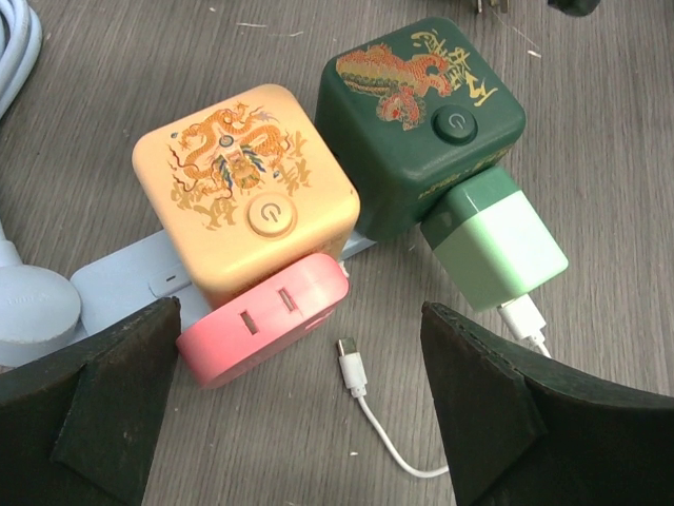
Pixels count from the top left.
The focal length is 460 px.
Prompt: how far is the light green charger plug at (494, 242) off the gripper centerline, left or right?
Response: 6.7 cm right

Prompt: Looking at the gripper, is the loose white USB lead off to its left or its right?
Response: right

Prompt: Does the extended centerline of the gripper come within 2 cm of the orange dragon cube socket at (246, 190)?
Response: no

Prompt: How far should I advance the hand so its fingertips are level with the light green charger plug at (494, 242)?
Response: approx. 2.2 cm

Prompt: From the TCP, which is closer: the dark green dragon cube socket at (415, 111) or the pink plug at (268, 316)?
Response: the pink plug

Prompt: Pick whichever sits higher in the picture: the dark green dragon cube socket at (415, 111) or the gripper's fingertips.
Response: the dark green dragon cube socket at (415, 111)

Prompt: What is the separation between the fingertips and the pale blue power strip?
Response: approx. 8.0 cm

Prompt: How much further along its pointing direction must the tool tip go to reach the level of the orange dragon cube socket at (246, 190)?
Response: approx. 1.9 cm

